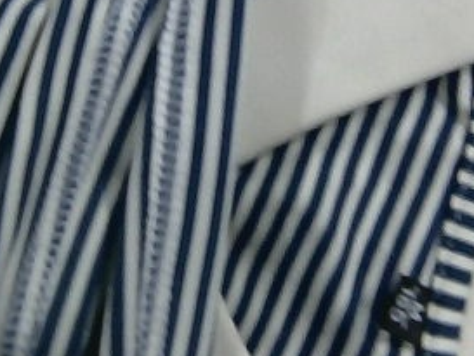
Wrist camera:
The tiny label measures 11 mm across.
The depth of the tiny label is 194 mm.
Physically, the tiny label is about 15 mm in length.
